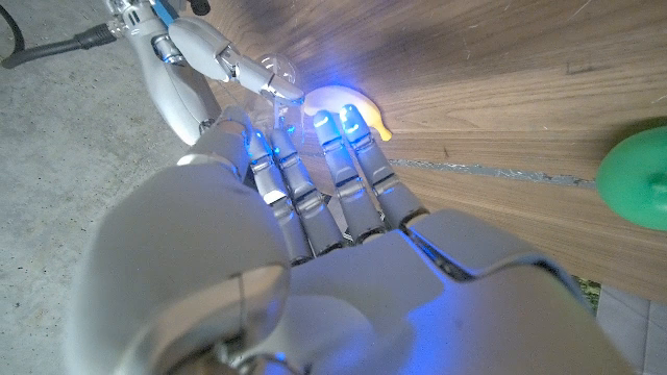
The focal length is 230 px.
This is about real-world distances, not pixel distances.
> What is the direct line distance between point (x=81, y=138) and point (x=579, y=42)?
About 944 mm
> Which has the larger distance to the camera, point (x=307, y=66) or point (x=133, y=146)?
Point (x=133, y=146)
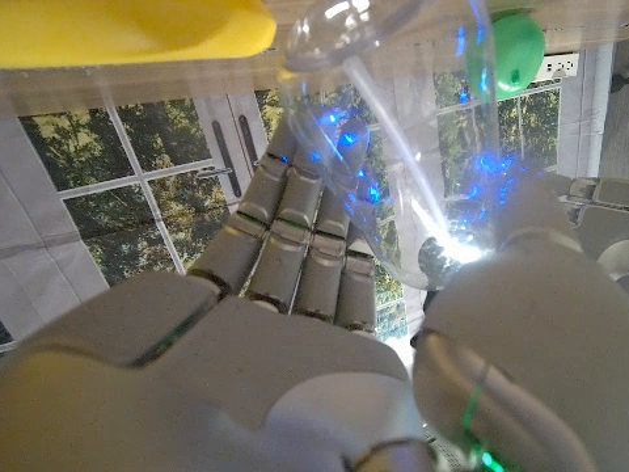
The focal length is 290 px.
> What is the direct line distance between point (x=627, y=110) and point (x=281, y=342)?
About 2075 mm
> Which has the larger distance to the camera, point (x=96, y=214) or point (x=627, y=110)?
Point (x=627, y=110)
